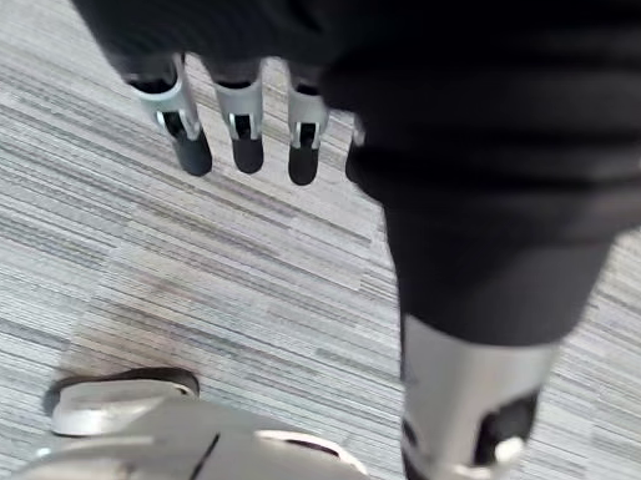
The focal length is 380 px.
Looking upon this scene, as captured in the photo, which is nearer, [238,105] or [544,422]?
[238,105]

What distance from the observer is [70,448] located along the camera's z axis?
15.6 centimetres

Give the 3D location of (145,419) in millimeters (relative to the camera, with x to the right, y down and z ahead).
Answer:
(-100, 102, 206)

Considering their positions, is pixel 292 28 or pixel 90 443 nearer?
pixel 292 28

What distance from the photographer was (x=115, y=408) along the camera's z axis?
400 mm

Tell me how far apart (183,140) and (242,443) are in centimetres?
12.9

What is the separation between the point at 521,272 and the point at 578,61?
0.025 m

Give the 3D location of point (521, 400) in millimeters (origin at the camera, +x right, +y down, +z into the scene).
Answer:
(33, 27, 63)

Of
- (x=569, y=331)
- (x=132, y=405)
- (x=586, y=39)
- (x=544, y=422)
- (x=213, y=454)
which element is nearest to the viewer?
(x=586, y=39)

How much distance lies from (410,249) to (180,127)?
12.1 centimetres

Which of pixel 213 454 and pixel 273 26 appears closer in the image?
pixel 273 26

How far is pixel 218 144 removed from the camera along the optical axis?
509 mm

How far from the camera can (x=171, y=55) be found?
89 millimetres

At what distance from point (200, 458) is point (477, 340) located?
132 millimetres

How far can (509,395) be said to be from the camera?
6.1 centimetres

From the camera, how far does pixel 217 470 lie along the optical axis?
0.134m

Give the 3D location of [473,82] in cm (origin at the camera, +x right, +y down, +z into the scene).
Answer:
(1.8, -1.8, 4.5)

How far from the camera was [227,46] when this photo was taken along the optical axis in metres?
0.076

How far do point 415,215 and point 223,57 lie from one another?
5.5 centimetres

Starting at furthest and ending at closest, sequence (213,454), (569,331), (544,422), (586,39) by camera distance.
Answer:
(544,422)
(213,454)
(569,331)
(586,39)

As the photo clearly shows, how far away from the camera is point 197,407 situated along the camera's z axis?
27.0 centimetres

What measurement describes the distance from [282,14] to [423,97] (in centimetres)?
2.9

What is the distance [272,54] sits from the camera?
0.247 feet
